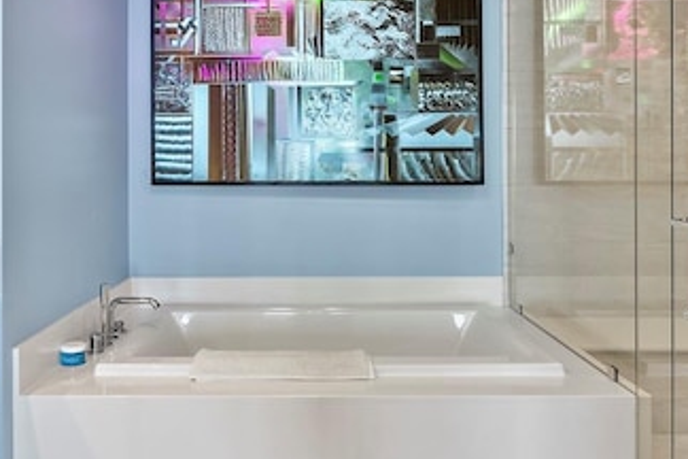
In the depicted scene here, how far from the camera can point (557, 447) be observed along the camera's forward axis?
2.24m

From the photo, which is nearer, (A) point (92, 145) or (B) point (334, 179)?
(A) point (92, 145)

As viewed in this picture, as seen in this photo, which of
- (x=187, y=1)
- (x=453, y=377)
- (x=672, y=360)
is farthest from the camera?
(x=187, y=1)

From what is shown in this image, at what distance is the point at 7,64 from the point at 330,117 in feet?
5.33

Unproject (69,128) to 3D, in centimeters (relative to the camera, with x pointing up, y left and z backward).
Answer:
(38, 103, -247)

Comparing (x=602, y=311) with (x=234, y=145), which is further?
(x=234, y=145)

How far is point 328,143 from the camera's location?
3.27 meters

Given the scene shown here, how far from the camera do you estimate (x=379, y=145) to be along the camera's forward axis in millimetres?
3279

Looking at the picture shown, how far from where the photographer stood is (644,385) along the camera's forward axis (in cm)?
217

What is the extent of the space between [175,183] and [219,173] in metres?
0.23

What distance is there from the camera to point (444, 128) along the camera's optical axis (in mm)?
3277

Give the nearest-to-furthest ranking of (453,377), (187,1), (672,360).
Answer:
1. (672,360)
2. (453,377)
3. (187,1)

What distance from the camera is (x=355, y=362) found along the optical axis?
7.75 feet

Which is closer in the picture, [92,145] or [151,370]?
[151,370]

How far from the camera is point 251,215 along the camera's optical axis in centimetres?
335

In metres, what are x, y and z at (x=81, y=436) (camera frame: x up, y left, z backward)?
(-0.63, 0.82, -2.15)

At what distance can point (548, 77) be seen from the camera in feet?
9.28

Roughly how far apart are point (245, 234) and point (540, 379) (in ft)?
5.20

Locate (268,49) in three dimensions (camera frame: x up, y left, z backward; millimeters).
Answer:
(873, 368, -3203)

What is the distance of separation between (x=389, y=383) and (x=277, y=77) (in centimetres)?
160

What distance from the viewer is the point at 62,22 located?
235cm

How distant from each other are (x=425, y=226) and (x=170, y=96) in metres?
1.40

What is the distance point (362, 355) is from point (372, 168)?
3.76ft
